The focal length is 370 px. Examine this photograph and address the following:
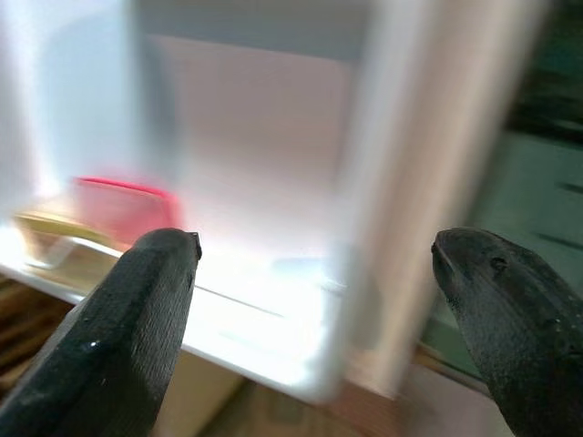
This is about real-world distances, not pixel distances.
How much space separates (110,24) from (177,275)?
268mm

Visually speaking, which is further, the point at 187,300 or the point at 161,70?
the point at 161,70

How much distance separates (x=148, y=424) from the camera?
0.227 feet

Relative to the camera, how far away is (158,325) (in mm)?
70

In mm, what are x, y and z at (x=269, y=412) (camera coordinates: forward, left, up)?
(893, 56, -481)

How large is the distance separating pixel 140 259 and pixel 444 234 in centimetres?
7.6

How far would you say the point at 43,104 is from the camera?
296mm

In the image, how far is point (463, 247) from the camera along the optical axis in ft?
0.293

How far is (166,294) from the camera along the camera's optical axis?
0.074m

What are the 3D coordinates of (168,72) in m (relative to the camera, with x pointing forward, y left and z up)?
(0.275, 0.094, 0.108)

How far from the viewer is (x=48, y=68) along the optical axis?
0.285m

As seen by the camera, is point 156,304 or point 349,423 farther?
point 349,423

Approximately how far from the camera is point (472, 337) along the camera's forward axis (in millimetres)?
84

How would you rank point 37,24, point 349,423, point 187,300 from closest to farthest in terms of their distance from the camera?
point 187,300 < point 37,24 < point 349,423

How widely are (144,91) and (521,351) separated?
0.960 ft

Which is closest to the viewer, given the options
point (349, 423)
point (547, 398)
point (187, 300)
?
point (547, 398)

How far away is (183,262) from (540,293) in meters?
0.074

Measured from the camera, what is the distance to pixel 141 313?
6.3 cm

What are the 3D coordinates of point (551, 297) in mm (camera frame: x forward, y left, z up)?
(66, -47, -15)

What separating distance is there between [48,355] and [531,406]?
84 mm

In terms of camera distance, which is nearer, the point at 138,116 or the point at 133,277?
the point at 133,277

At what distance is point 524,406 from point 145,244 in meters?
0.083

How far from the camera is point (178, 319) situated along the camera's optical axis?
84 mm
